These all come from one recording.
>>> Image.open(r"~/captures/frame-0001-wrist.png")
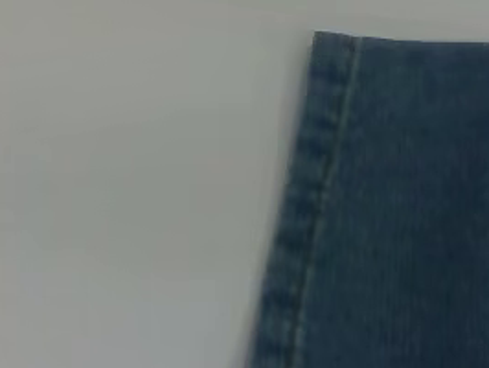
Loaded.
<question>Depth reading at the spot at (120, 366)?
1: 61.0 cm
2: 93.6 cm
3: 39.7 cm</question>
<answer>3</answer>
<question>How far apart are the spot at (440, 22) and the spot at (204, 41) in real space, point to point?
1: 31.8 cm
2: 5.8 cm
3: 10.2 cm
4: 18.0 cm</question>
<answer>3</answer>
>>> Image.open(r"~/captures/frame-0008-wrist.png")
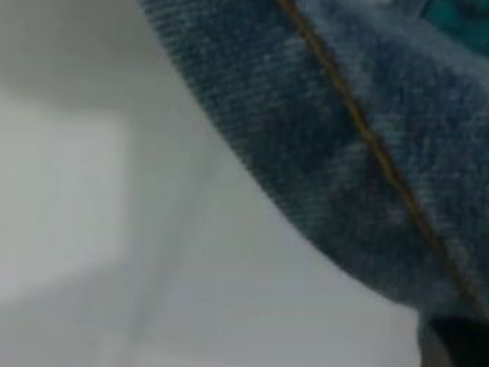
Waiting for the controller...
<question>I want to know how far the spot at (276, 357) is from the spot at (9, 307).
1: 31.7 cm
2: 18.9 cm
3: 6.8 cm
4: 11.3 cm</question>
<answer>3</answer>
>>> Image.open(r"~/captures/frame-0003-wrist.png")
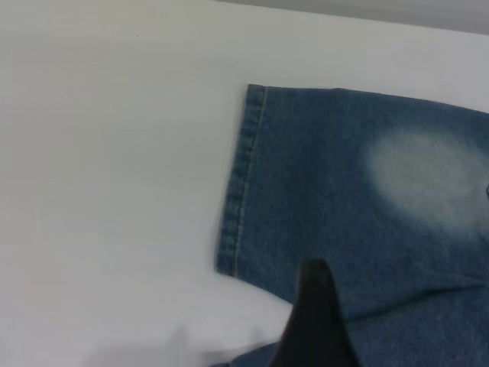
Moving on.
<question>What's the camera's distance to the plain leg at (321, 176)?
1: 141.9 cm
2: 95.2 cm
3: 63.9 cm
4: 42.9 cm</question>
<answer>4</answer>
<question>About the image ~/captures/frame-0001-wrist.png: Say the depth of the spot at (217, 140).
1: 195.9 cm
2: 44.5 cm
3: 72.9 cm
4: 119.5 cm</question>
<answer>2</answer>
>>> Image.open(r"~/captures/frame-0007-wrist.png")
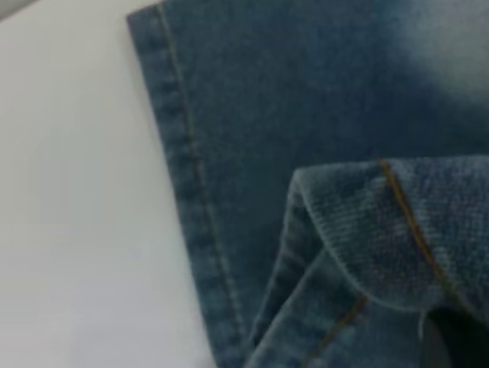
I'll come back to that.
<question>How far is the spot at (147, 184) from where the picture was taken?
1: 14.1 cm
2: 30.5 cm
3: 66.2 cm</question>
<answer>2</answer>
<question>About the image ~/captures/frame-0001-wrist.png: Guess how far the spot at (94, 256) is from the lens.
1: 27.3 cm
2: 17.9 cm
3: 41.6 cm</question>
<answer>3</answer>
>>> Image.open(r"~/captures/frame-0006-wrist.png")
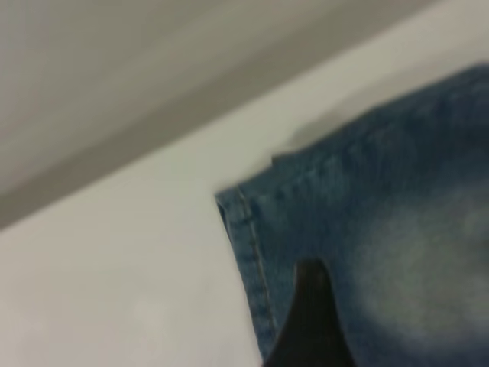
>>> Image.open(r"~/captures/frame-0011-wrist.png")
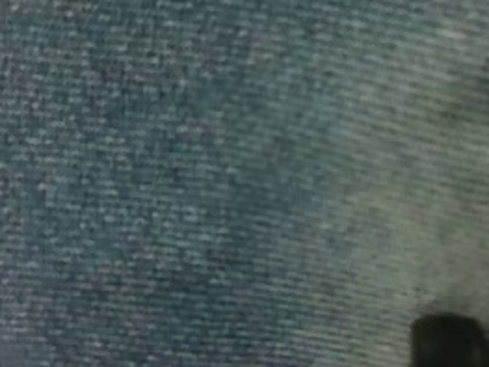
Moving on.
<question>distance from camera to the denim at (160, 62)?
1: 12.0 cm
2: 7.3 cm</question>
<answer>1</answer>
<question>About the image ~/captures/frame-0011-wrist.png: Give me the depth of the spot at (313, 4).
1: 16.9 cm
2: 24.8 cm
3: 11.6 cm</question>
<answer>3</answer>
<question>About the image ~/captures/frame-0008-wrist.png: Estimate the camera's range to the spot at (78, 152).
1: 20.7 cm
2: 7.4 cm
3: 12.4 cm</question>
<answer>1</answer>
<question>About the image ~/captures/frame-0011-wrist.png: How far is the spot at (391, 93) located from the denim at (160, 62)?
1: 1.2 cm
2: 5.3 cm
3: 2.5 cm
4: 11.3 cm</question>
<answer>3</answer>
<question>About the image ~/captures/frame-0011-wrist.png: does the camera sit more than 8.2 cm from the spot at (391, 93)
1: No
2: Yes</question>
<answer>2</answer>
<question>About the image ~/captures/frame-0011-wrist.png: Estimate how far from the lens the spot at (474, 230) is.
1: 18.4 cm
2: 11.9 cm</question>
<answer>2</answer>
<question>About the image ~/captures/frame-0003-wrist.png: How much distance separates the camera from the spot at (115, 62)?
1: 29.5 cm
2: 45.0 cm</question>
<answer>2</answer>
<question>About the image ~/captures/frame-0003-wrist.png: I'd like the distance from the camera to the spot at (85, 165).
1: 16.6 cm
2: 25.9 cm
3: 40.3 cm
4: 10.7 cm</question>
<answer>3</answer>
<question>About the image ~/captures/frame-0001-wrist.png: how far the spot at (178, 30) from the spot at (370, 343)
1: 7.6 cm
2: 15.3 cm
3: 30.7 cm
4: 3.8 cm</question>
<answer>2</answer>
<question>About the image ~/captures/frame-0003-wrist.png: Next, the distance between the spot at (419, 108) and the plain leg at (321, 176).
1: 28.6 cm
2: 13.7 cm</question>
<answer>2</answer>
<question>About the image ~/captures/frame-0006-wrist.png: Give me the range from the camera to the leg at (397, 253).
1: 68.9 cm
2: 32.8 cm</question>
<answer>2</answer>
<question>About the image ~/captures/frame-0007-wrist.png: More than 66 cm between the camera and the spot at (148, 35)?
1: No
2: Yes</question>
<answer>1</answer>
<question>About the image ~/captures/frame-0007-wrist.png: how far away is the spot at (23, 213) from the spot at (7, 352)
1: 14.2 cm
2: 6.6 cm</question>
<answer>2</answer>
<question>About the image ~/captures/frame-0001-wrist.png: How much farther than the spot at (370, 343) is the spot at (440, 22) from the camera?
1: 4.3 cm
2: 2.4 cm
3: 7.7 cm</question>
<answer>3</answer>
